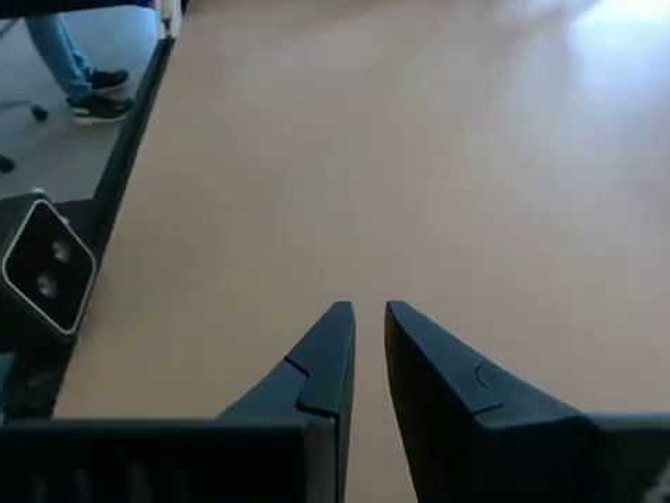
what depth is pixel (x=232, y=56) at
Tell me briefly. Pixel (x=232, y=56) sits 36.5cm from the camera.
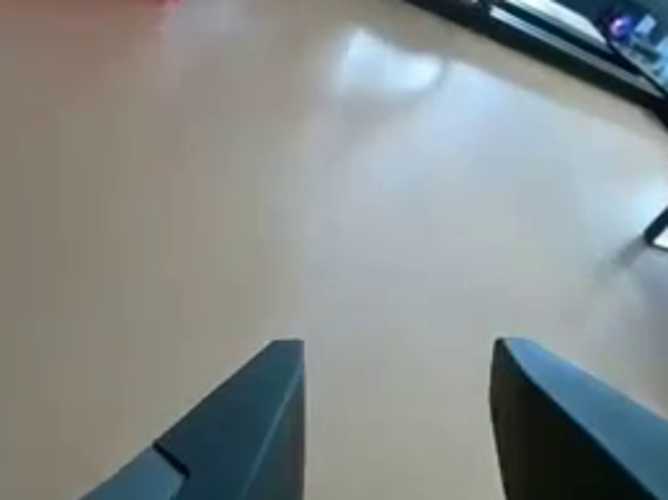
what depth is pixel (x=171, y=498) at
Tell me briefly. Pixel (x=171, y=498) sits 6.6cm from the camera.
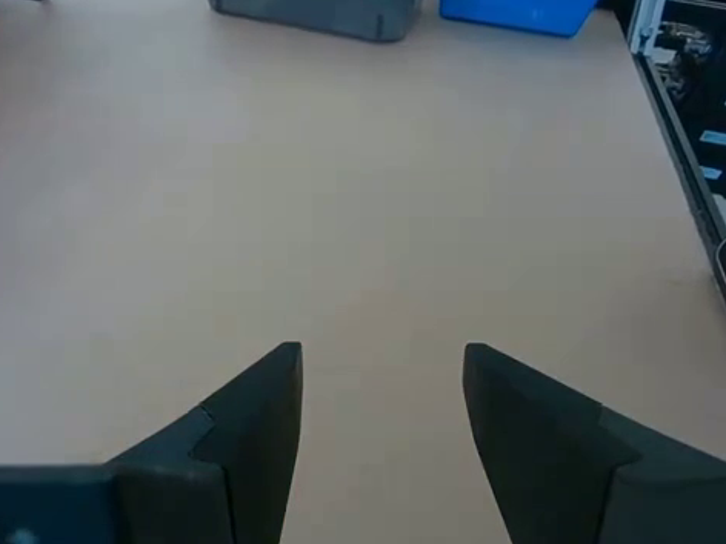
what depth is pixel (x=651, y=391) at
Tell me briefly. Pixel (x=651, y=391) sits 23.4cm from the camera.
